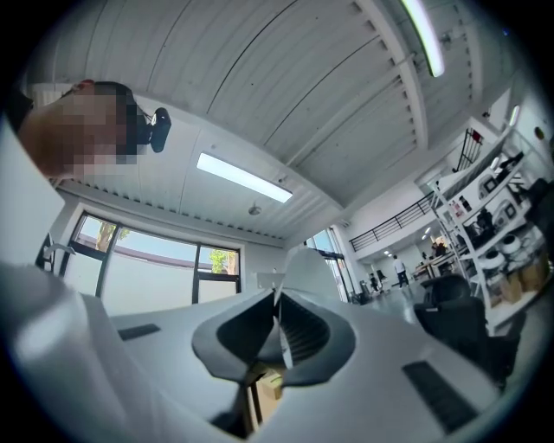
Is the surface at (322, 175) farther from the camera than the surface at (199, 269)?
A) No
B) Yes
Answer: A
What's the range from the camera to the surface at (299, 217)?
A) 4.86 meters
B) 2.79 meters
Answer: B
Along the viewing direction, how far away is the surface at (373, 221)?
A) 6.59 meters
B) 2.11 meters
C) 3.73 meters
Answer: C
What's the distance to the surface at (346, 161) from the camera position?
A) 10.24 meters
B) 5.61 meters
C) 1.69 meters
D) 3.08 meters
Answer: C
Can you tell how far the surface at (365, 197) is from the camera?
A) 1.42 meters
B) 5.00 meters
C) 2.16 meters
D) 3.28 meters
Answer: C
Along the viewing direction, how far away is the surface at (235, 237)?
A) 1.47 meters
B) 0.79 meters
C) 2.73 meters
Answer: C
